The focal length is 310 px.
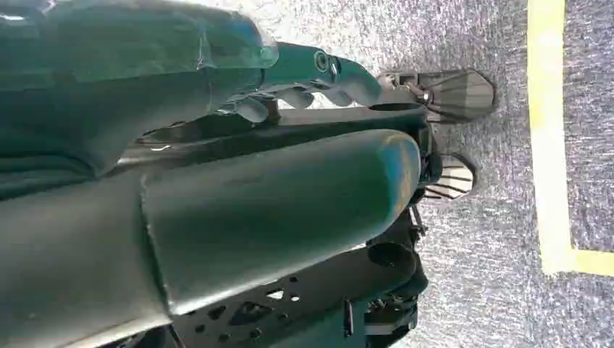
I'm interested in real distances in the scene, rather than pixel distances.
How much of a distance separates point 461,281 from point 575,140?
0.35 metres

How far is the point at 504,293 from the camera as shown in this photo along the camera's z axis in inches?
24.18

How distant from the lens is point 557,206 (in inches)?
20.56

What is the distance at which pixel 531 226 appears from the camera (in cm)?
55.3

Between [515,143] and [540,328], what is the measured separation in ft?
1.20

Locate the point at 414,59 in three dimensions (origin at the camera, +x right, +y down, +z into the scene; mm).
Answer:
(199, -227, 602)

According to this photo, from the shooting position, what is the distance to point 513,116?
0.53 m

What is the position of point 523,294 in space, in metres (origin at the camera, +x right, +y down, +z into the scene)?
(0.407, 0.230, 0.592)

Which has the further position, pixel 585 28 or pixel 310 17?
pixel 310 17

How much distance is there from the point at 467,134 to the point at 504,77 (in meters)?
0.11

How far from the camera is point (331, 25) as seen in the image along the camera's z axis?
27.19 inches

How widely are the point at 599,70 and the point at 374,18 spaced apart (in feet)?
1.25

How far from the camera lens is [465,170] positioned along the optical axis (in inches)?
23.72

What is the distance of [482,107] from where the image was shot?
0.55 metres

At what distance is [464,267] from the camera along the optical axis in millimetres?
651

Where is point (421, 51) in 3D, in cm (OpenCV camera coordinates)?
(20.9, -23.7, 59.1)

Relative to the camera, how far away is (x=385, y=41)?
0.63 metres

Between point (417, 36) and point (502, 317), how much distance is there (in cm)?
59.0

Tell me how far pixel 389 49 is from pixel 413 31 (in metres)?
0.05
